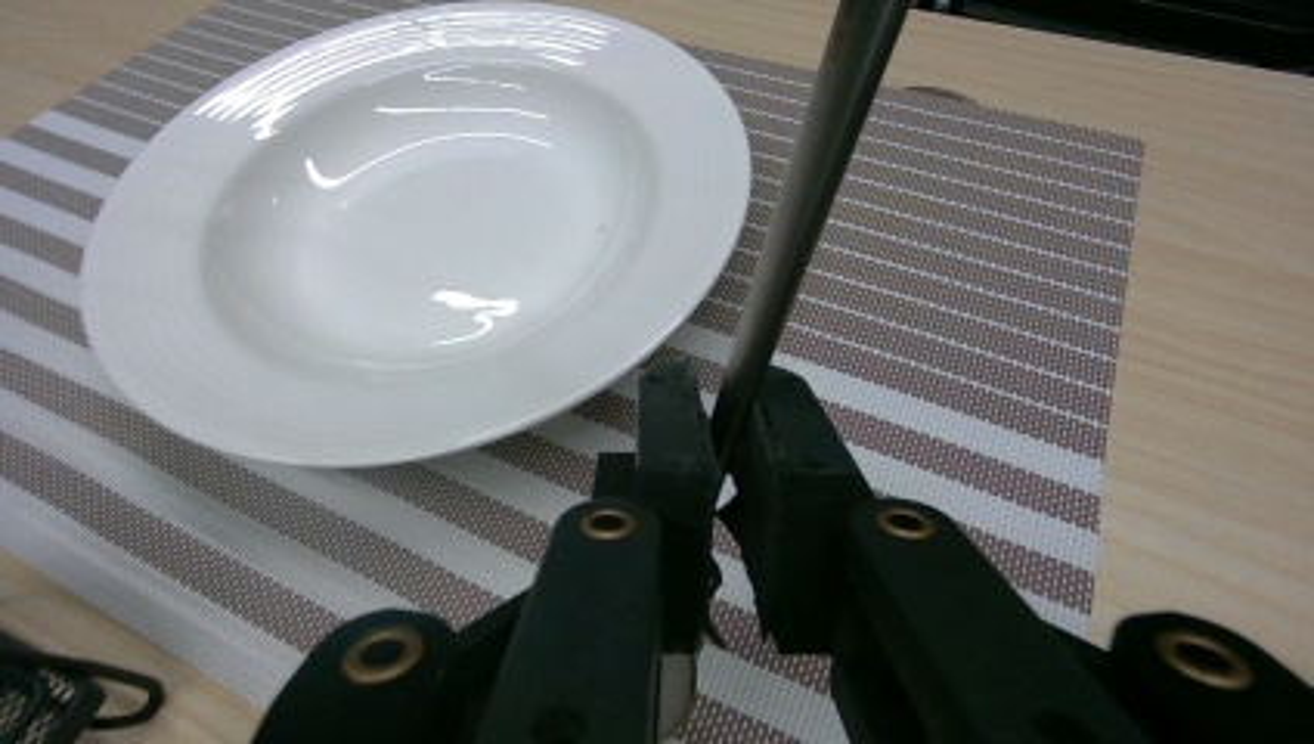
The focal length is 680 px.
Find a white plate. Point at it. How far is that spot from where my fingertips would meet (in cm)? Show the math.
Where the fingertips would meet: pixel (709, 410), depth ≈ 11.2 cm
White plate: pixel (419, 234), depth ≈ 24.5 cm
Ahead = object depth − fingertip depth = 24.5 − 11.2 = 13.3 cm
Right of the fingertips ≈ -9.5 cm
Down from the fingertips ≈ -5.7 cm
Total distance = √(ahead² + right² + down²) = √(13.3² + (-9.5)² + (-5.7)²) = 17.3 cm
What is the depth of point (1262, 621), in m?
0.164
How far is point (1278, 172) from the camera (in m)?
0.250
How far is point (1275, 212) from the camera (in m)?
0.238
